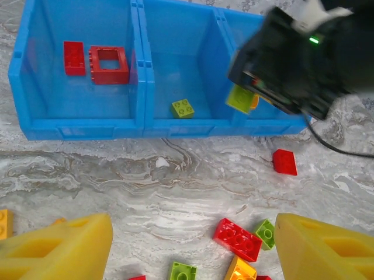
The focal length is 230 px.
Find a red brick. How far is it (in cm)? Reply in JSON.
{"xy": [74, 57], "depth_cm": 39.3}
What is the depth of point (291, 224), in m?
0.078
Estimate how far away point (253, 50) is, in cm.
19.7
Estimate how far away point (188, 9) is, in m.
0.416
